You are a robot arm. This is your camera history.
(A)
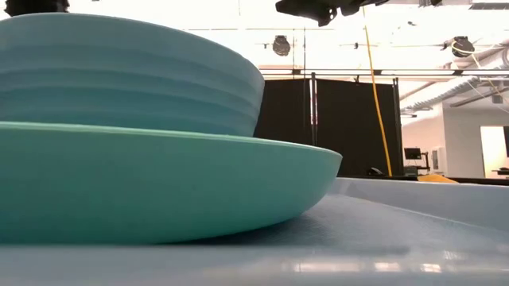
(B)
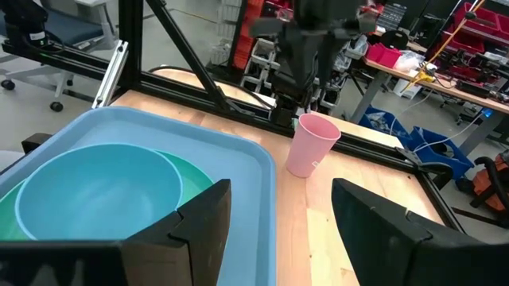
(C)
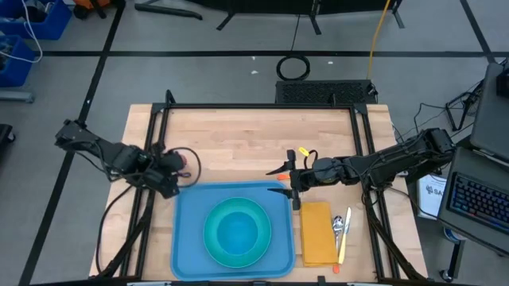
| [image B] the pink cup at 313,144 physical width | 68 millimeters. |
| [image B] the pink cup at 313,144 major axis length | 122 millimeters. |
